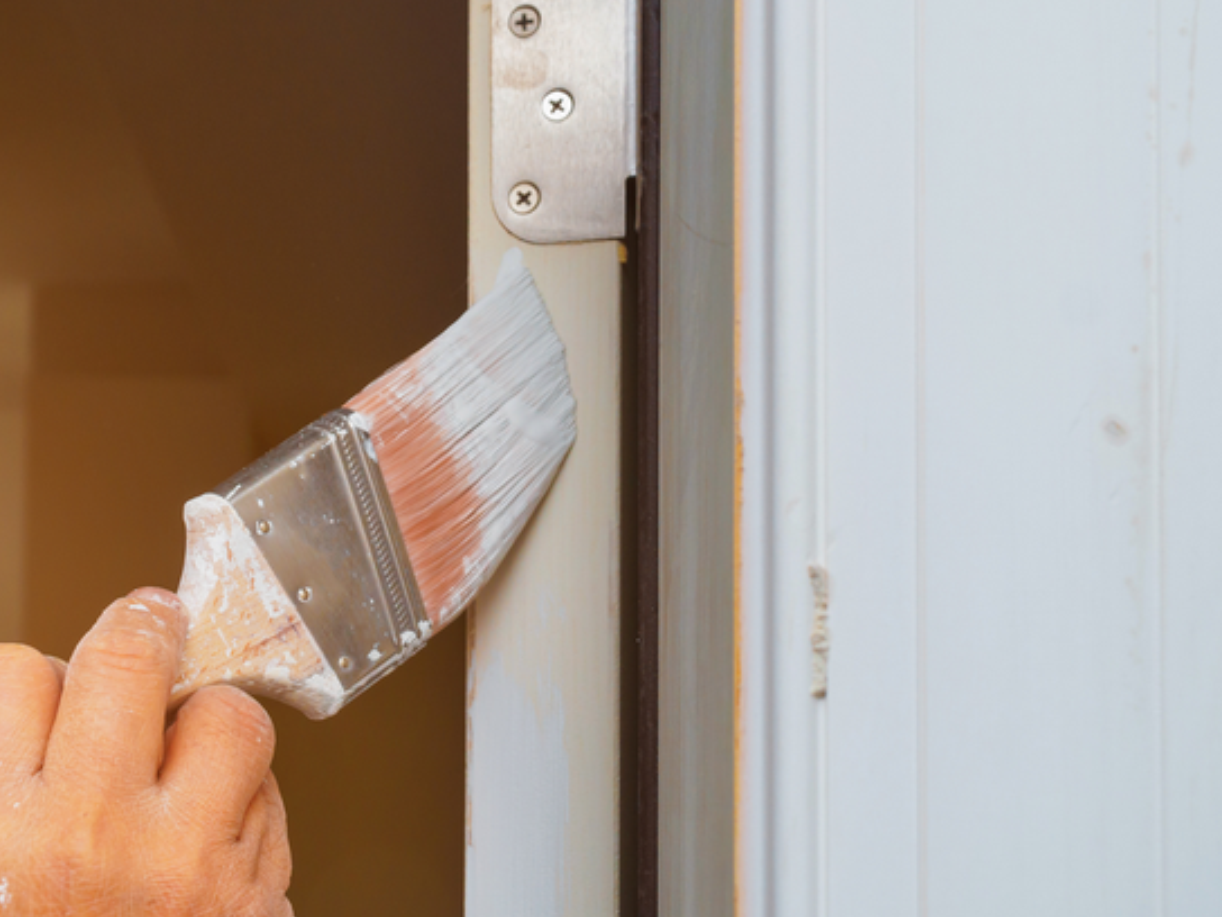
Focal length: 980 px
Compute the real length of the metal ferrule. [centimetres] Number only.
6.5

Teleop here, how wide is the paint brush bristle so I can set the jaws? [centimetres] Number only.
5.9

What's the length of the vector from the metal ferrule at column 335, row 547 to the paint brush bristle at column 470, row 439? [centimetres] Number only.
4.6

The paint brush bristle: how long? [centimetres] Number only.
10.3

How far into the scene is the metal ferrule, counting from the camera? [centimetres] Number only.
25.1

